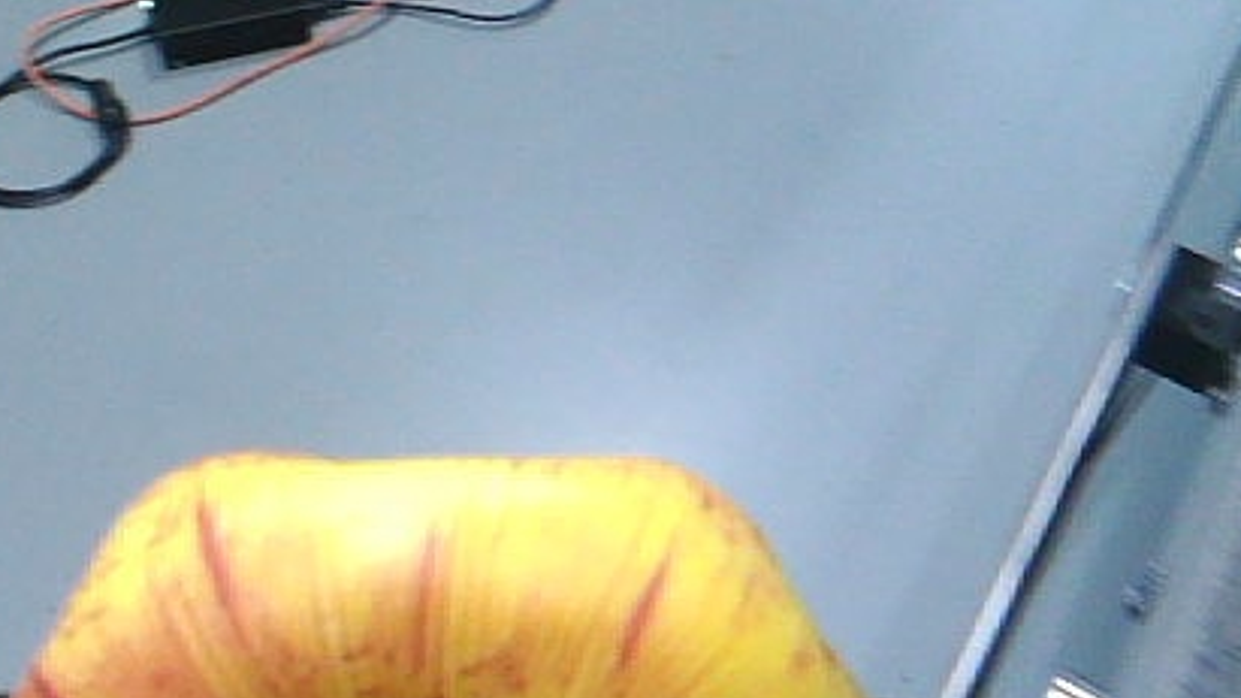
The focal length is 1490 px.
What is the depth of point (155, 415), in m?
1.407
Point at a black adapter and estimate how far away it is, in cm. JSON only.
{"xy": [234, 13], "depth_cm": 167.9}
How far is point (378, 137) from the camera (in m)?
1.644
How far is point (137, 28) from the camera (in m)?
1.721
